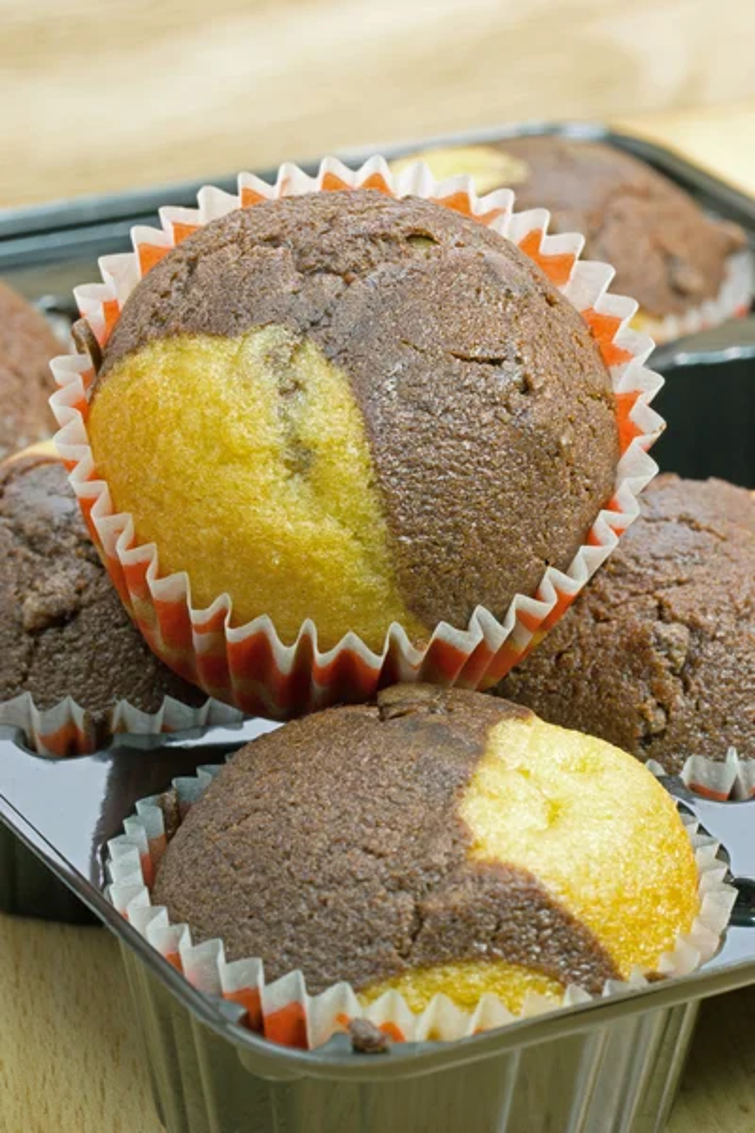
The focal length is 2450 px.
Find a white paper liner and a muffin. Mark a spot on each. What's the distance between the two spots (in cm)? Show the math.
White paper liner: pixel (338, 999), depth: about 27.6 cm
Muffin: pixel (433, 852), depth: about 28.4 cm
Difference across the image: about 1.9 cm
Depth difference = 28.4 - 27.6 = 0.8 cm
Straight-line distance = sqrt(difference across the image^2 + depth difference^2) = sqrt(1.9^2 + 0.8^2) = 2.1 cm
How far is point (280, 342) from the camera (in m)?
0.302
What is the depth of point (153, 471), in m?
0.305
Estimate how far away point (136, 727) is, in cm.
33.7
